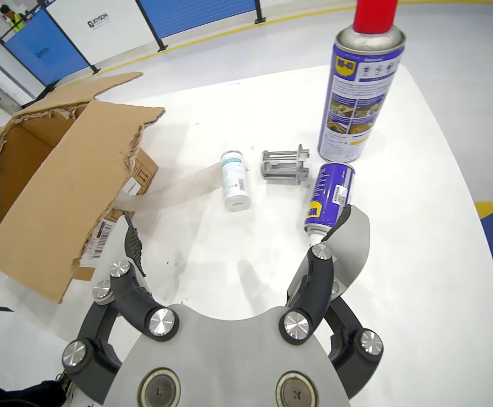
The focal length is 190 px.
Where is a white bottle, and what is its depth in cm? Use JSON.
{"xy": [235, 180], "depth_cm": 27.9}
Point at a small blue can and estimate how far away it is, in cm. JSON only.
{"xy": [329, 197], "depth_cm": 21.4}
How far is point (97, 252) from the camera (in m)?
0.28
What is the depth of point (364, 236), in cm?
8.0
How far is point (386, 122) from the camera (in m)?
0.29
